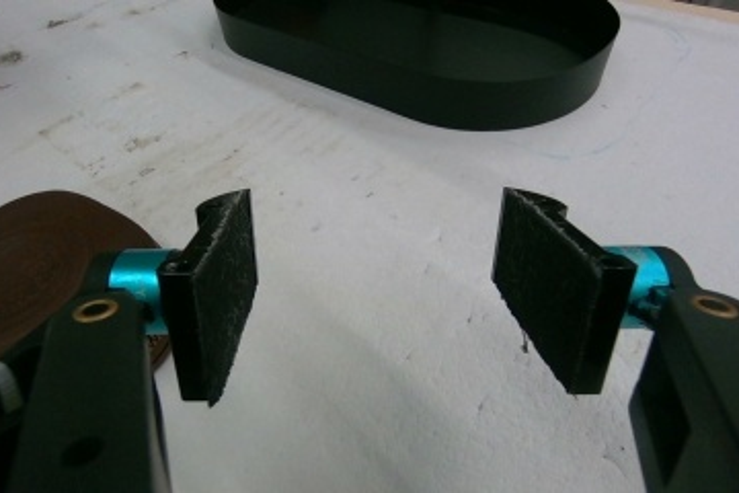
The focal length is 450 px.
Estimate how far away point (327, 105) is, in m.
0.28
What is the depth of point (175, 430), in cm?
15.0
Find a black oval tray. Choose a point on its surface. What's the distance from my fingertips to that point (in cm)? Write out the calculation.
Where the fingertips would meet: at (375, 280), depth ≈ 11.2 cm
Black oval tray: at (467, 64), depth ≈ 29.1 cm
Ahead = object depth − fingertip depth = 29.1 − 11.2 = 17.9 cm
Right of the fingertips ≈ 7.5 cm
Down from the fingertips ≈ -12.8 cm
Total distance = √(ahead² + right² + down²) = √(17.9² + 7.5² + (-12.8)²) = 23.2 cm
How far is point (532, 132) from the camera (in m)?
0.24
